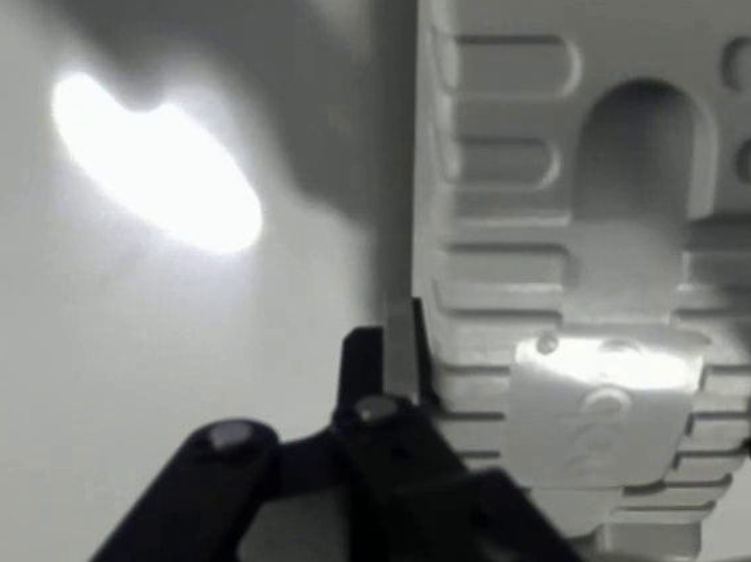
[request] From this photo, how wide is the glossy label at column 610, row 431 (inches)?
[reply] 1.1 in
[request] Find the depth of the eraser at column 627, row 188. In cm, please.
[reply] 13.6 cm
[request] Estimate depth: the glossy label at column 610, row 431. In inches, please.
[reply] 6.1 in
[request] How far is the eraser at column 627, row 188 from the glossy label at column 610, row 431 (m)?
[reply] 0.042 m
